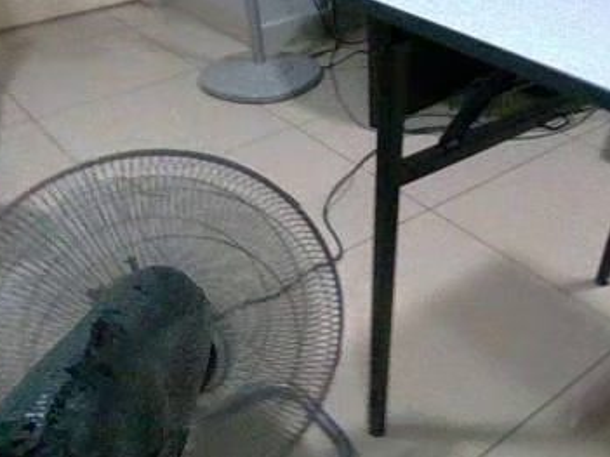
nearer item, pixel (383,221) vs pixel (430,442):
pixel (383,221)
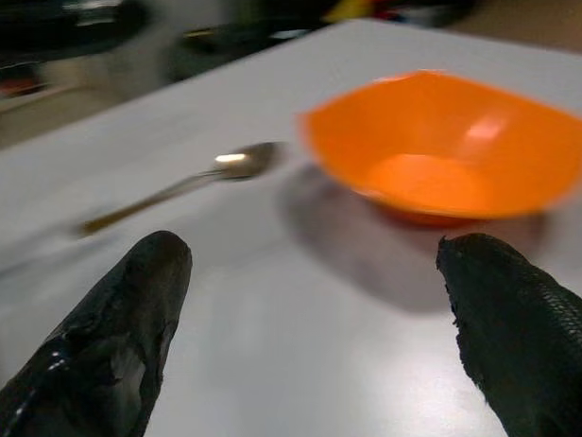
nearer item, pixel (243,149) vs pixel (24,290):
pixel (24,290)
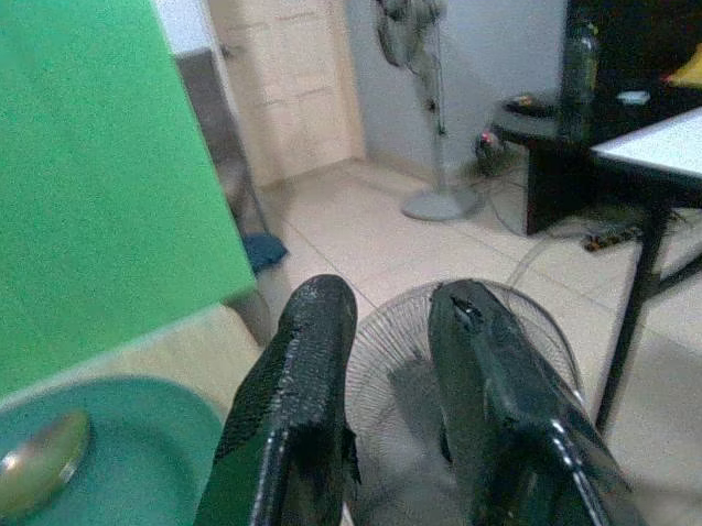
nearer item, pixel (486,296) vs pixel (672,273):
pixel (486,296)
